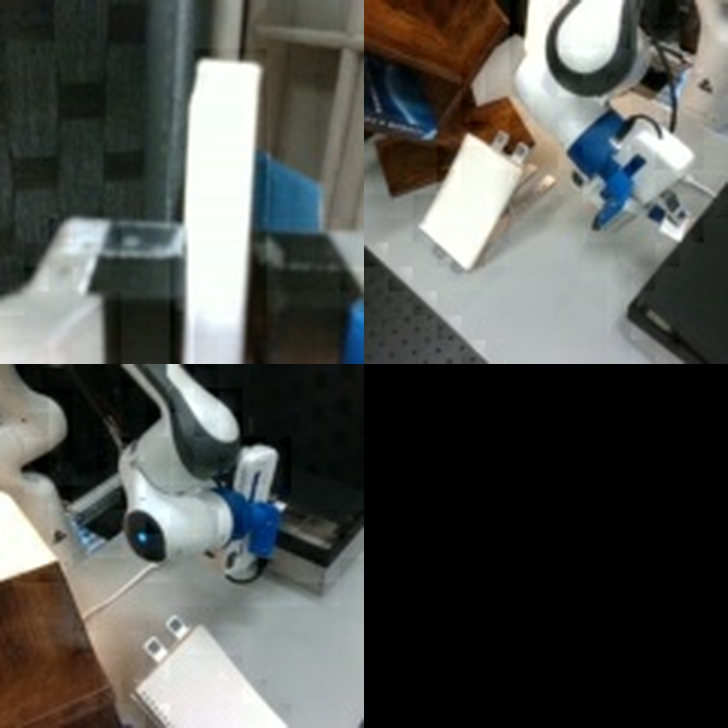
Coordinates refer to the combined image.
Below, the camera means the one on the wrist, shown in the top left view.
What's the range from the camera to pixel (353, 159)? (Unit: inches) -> Somewhere near 5.6 in.
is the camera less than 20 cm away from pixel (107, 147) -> No.
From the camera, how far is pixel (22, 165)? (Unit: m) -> That's 0.368 m.
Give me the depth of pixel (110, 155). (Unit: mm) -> About 391 mm from the camera.
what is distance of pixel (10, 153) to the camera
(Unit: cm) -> 36.1 cm from the camera.
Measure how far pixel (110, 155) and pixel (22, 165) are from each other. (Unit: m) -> About 0.070 m, straight-line.
